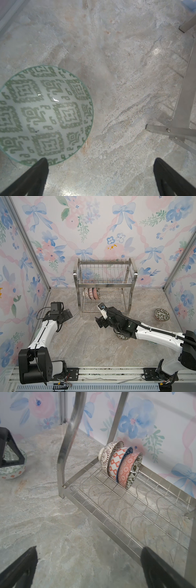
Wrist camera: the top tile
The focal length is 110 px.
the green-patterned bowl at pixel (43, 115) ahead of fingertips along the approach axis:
10 centimetres
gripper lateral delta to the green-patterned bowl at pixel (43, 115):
10 centimetres to the left
